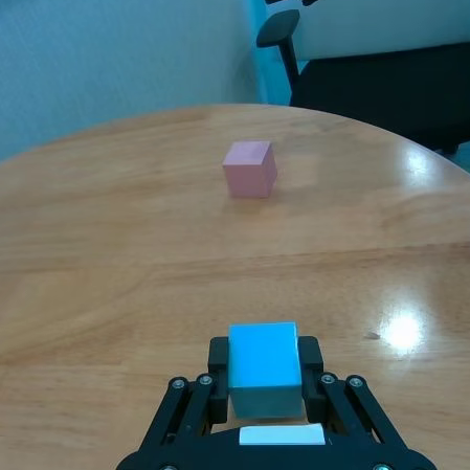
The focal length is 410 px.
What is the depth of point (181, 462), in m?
0.098
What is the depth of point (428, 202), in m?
0.267
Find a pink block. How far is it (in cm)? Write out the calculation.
Position in the image: (250, 172)
Edge pixels: (250, 141), (250, 197)
Apparent size = 197 - 141 = 56 px
Actual size: about 4.1 cm
Distance = focal length * actual size / apparent size = 410 * 4.1 / 56 = 30.0 cm
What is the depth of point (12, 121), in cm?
53.4
